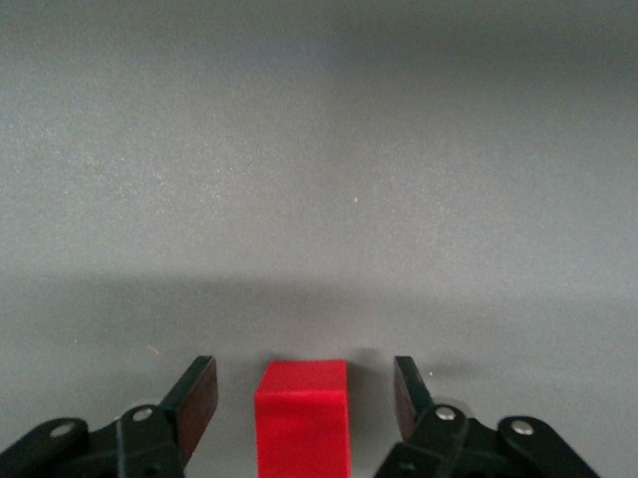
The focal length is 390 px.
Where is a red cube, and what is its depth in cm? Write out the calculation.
Location: (302, 417)
Edge pixels: (255, 420), (348, 418)
Size in pixels = sqrt((348 - 255)^2 + (420 - 418)^2) = 93 px
Physical size: about 3.5 cm
Depth = focal length * physical size / size in pixels = 390 * 3.5 / 93 = 14.7 cm
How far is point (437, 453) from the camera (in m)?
0.09
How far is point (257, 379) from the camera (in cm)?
18.2
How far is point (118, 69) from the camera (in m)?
0.18
